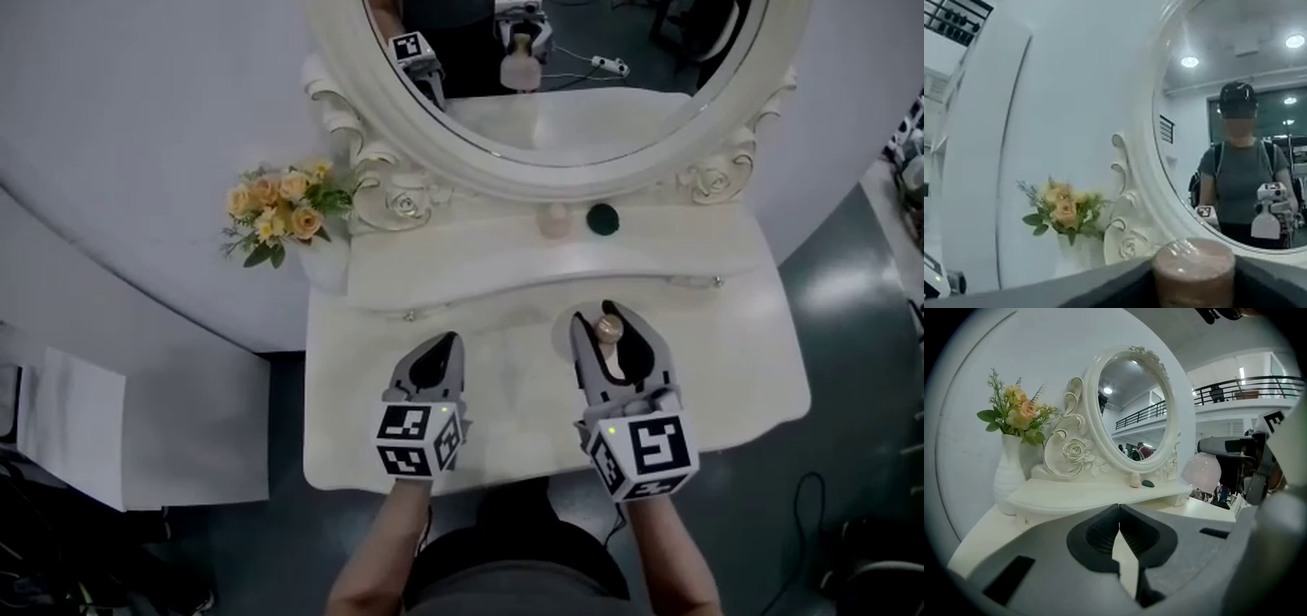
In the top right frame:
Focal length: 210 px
Input: how far away is point (x=1064, y=104) from the camera in this shot
Tell me briefly.
Output: Estimated at 68.1 cm.
Input: Next: depth of point (x=1082, y=83) minus depth of point (x=1106, y=172). Answer in a sentence.
Output: I'd say 15.0 cm.
Input: Check the photo: how much farther is point (x=1086, y=142) than point (x=1038, y=205)? Answer in a sentence.
Output: I'd say 9.8 cm.
Input: What's the range from the camera to point (x=1105, y=231)? Answer in a sentence.
Output: The depth is 43.8 cm.
